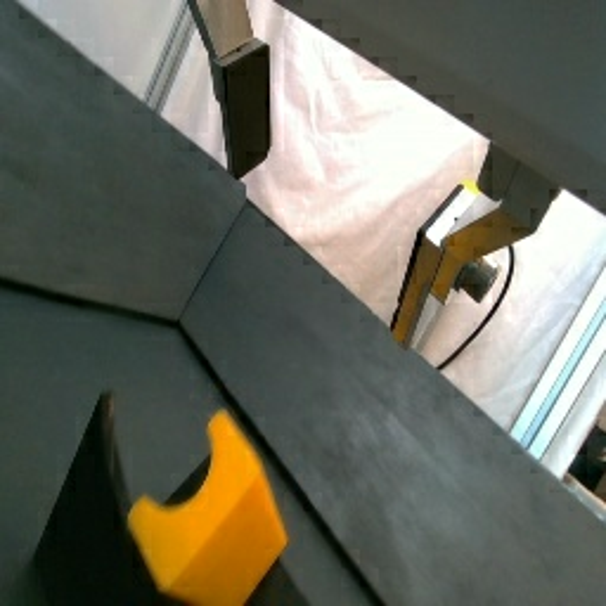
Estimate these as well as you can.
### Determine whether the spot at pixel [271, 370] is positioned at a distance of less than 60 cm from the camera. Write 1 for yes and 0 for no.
1

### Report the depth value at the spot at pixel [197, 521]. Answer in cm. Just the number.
14.1

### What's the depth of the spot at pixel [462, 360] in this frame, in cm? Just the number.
52.3

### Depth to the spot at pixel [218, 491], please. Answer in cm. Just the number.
14.6

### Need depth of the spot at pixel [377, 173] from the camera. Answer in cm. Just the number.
59.6

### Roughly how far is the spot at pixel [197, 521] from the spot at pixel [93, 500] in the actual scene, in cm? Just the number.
5.8

